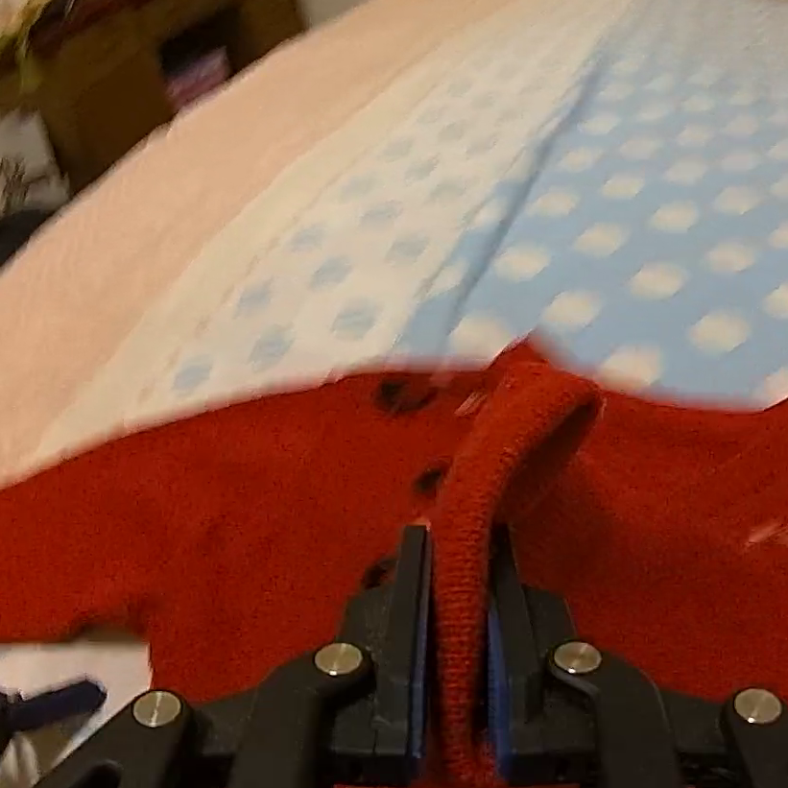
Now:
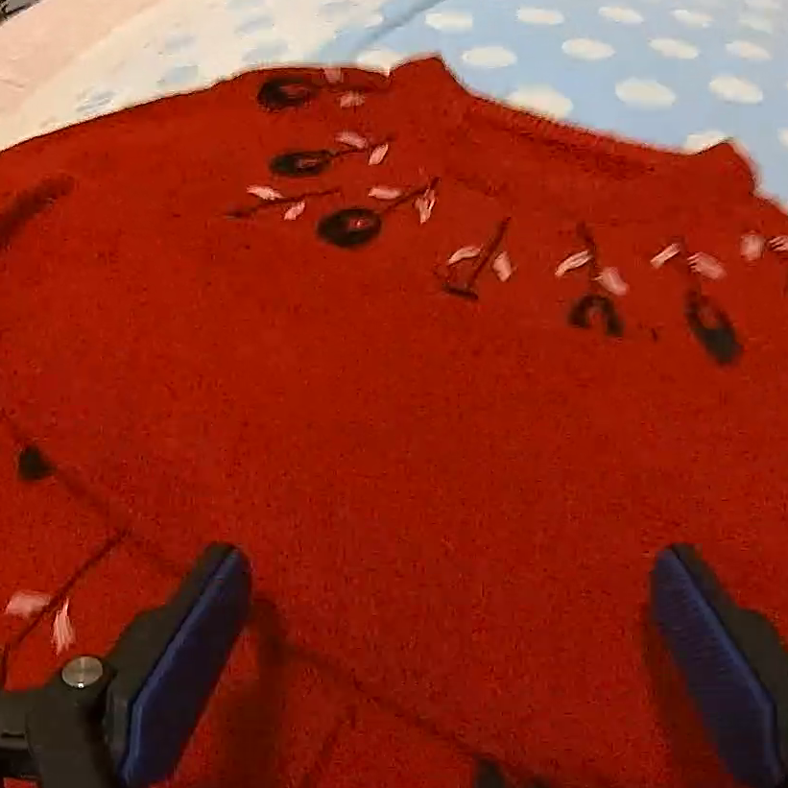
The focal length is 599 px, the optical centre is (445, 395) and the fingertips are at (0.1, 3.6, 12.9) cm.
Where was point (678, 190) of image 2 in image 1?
[759, 459]
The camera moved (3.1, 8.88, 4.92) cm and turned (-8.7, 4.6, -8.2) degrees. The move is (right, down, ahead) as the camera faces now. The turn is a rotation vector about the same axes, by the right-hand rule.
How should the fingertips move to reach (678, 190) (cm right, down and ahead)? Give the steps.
Match in image 1: (759, 459)
Lens distortion: too large to triangulate
Depth by eye ~ 20.8 cm
Right of the camera ~ 8.9 cm
Down from the camera ~ -7.9 cm
Offset = (right, down, depth) - fingertips = (8.9, -7.9, 20.8) - (0.1, 3.6, 12.9) = (8.8, -11.5, 7.9) cm
Would closing now pinch that exact spot? no
